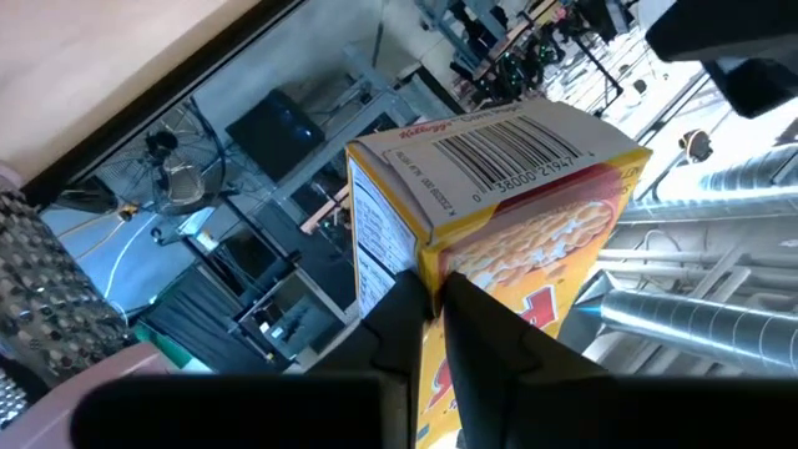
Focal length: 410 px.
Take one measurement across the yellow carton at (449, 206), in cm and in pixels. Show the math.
Real size ~ 8.5 cm
Edges: (351, 196), (614, 225)
Size in pixels = sqrt((614 - 351)**2 + (225 - 196)**2) = 265 px
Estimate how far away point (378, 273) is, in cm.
12.6
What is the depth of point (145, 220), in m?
2.85
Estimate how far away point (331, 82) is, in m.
3.40
